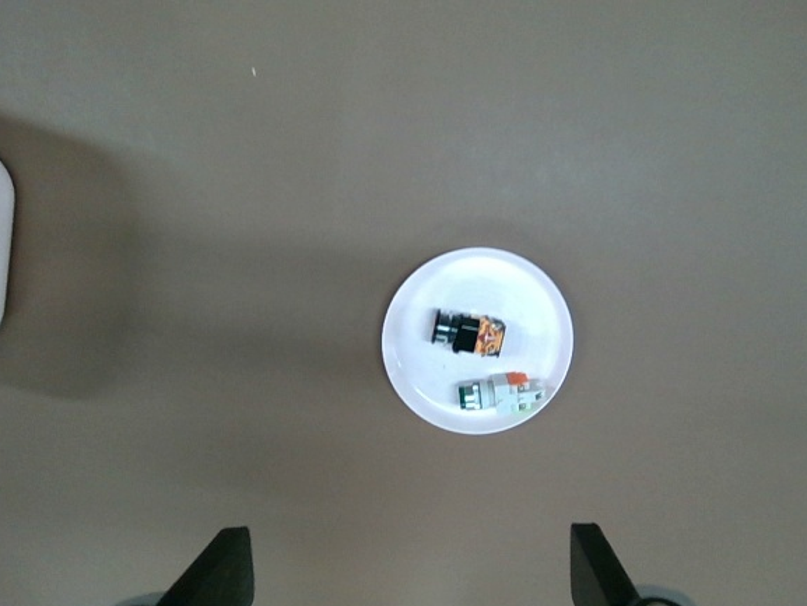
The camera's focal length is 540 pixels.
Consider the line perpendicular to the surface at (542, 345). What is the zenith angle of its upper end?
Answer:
4 deg.
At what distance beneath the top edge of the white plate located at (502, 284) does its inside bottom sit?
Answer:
0.011 m.
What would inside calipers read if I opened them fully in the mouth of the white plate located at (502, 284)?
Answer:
0.174 m.
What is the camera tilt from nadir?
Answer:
10 deg.
